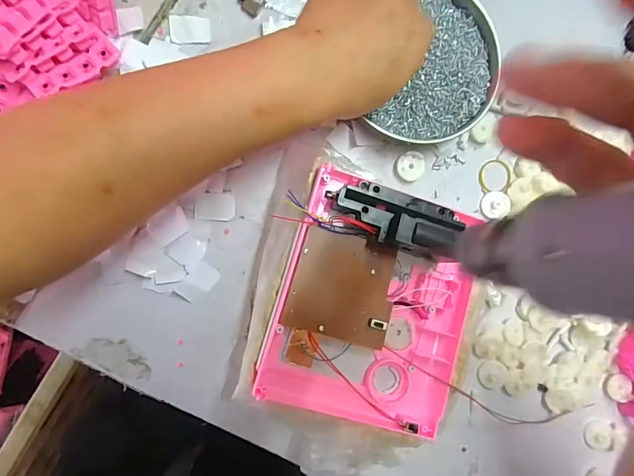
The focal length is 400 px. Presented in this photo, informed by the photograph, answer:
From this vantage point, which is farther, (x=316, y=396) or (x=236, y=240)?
(x=236, y=240)

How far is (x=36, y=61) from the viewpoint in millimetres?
252

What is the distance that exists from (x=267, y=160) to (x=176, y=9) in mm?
132

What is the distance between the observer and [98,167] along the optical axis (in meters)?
0.179

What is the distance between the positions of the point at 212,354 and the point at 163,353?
0.117ft

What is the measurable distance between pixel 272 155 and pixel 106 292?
0.159m

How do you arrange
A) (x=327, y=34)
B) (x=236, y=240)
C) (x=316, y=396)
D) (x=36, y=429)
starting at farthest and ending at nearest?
(x=36, y=429) → (x=236, y=240) → (x=316, y=396) → (x=327, y=34)

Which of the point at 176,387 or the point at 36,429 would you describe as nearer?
the point at 176,387

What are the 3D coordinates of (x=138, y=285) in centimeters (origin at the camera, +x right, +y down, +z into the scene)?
(-13.1, 3.5, 29.2)

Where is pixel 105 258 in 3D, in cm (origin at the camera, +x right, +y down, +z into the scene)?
(-15.1, 1.5, 28.6)

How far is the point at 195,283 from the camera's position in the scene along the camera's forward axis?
0.983 feet

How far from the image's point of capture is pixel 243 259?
12.15 inches

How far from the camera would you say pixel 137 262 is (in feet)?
0.952

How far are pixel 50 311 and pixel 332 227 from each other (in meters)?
0.209

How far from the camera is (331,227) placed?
0.923ft

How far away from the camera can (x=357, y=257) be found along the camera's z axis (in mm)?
284

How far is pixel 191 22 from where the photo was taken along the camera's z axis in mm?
305

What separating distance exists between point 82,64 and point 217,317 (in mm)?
197

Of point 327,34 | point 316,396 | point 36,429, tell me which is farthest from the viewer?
point 36,429

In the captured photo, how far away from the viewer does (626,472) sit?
0.249 m

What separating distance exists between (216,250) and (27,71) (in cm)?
16.5

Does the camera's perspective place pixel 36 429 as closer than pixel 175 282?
No

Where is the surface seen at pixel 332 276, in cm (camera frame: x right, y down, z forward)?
(1.1, 2.7, 28.1)
